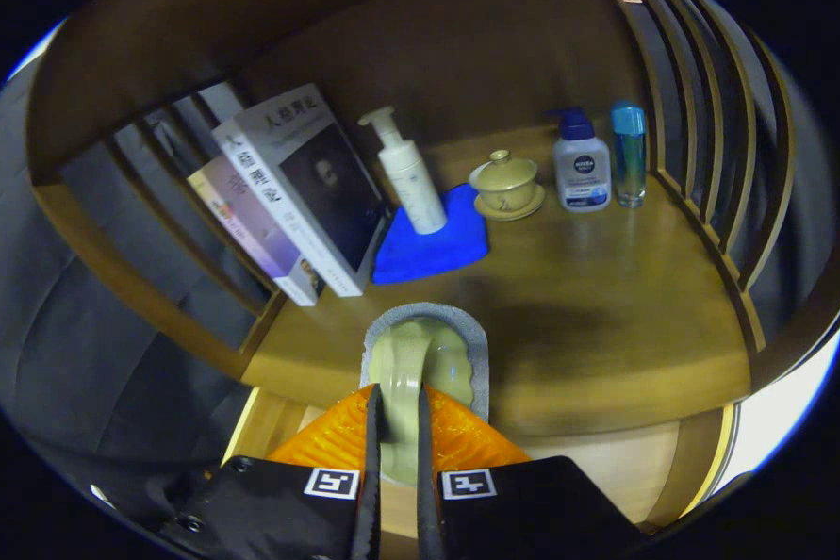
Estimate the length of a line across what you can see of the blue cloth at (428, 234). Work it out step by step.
Real span ≈ 13.0 cm
Edge pixels: (379, 248), (483, 220)
Span in the image = √((483 - 379)² + (248 - 220)²) = 108 px
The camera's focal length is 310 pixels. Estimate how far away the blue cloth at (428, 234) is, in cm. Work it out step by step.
Distance = focal length · real span / span in the image = 310 · 13.0 / 108 = 37.3 cm
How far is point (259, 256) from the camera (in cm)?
32.9
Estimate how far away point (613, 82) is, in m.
0.239
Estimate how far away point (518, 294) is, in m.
0.280
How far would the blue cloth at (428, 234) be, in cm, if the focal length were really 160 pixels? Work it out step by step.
Distance = focal length · real span / span in the image = 160 · 13.0 / 108 = 19.3 cm
